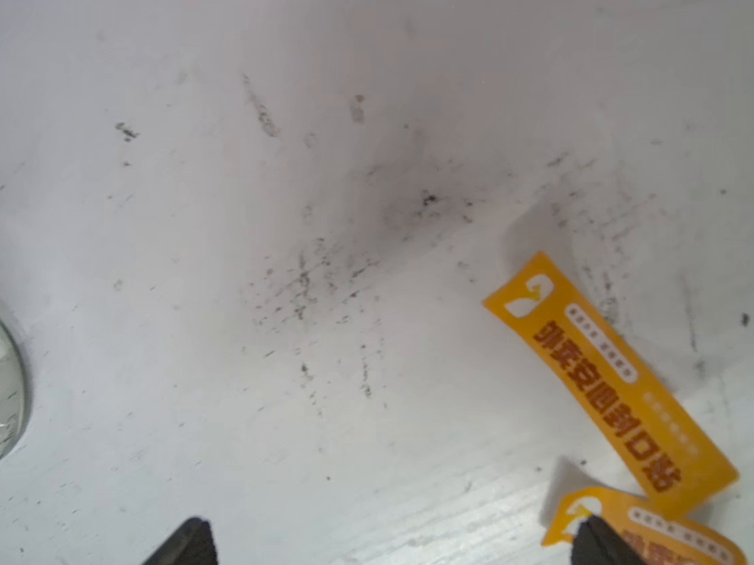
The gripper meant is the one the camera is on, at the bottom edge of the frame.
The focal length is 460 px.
the orange label seen at (681, 470) distance (gripper tips): 7.3 centimetres
